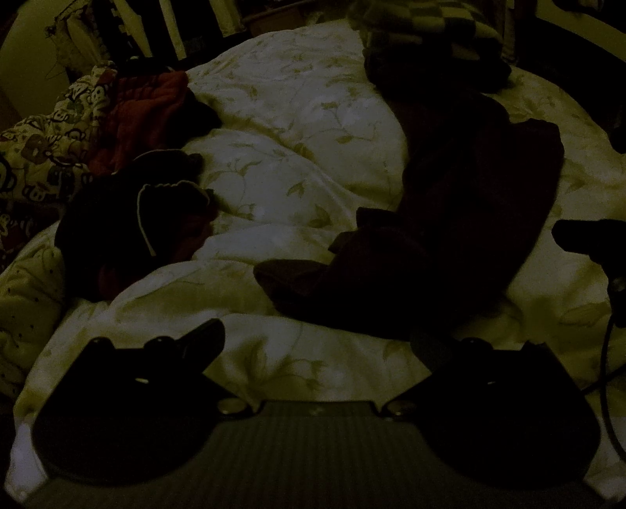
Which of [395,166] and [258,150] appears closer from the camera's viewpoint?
[395,166]

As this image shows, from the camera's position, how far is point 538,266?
0.180 m

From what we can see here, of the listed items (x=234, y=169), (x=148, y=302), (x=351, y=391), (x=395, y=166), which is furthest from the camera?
(x=234, y=169)

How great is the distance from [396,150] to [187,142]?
422mm

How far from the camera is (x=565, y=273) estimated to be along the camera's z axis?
15.7 centimetres

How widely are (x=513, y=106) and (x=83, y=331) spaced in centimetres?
55.2

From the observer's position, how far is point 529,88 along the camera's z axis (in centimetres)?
32.7

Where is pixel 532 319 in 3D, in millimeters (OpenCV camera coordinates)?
(168, 51, 178)

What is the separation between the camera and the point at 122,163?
1.447ft

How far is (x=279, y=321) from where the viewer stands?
0.208 meters

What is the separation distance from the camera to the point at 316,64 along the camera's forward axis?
57.6cm

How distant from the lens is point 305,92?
1.513 feet

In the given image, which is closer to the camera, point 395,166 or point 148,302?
point 148,302

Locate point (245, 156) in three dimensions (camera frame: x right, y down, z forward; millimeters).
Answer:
(-104, -143, 404)

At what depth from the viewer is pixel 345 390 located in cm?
16.6

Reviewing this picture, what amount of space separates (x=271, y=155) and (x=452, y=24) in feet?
1.119

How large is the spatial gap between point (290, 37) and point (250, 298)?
0.871 metres

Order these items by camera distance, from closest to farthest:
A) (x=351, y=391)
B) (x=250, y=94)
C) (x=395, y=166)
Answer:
(x=351, y=391) < (x=395, y=166) < (x=250, y=94)

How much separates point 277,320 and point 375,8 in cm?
41.0

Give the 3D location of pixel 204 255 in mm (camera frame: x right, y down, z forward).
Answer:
(-120, 1, 297)

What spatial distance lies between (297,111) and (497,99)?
12.66 inches

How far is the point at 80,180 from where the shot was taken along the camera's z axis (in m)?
0.365

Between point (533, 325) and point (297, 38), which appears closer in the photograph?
point (533, 325)
